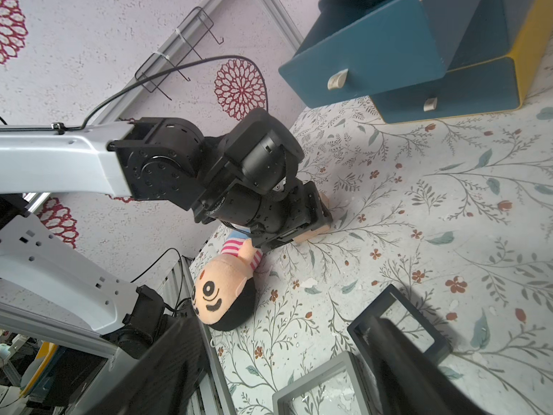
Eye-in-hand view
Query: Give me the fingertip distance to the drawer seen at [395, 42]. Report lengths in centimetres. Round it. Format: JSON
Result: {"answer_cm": 22}
